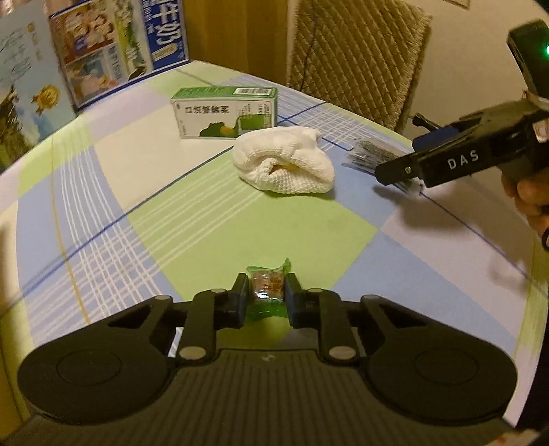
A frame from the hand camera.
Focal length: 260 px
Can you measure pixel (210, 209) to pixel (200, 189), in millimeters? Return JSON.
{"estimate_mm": 28}

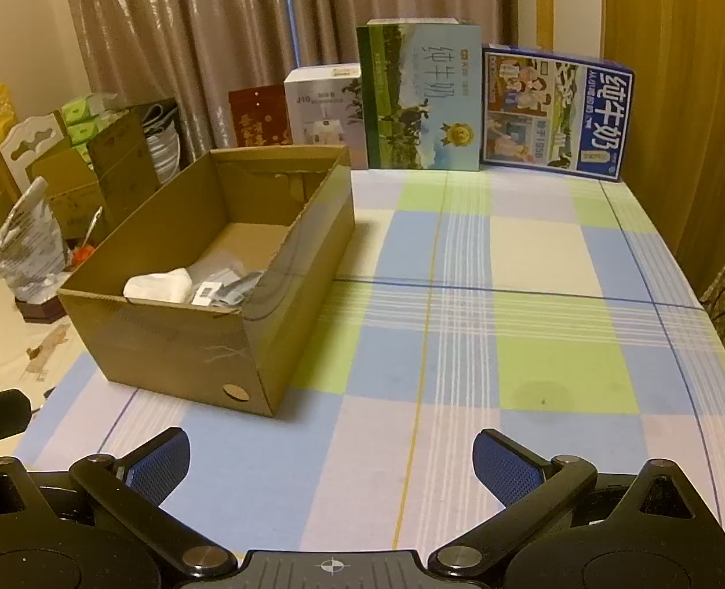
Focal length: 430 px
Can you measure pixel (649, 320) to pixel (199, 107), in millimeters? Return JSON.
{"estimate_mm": 1763}

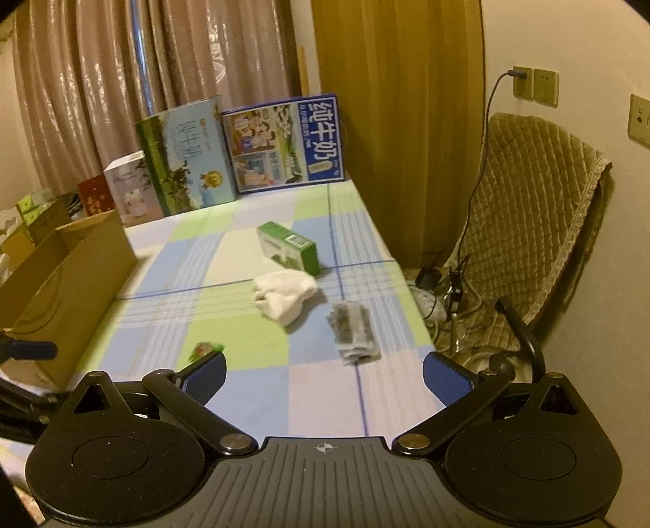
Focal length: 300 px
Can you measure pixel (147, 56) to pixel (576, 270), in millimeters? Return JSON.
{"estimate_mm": 1961}

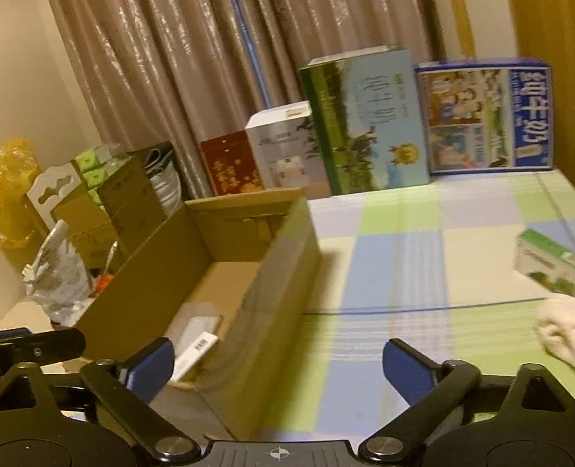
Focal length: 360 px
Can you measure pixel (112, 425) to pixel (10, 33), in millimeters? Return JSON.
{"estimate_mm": 2192}

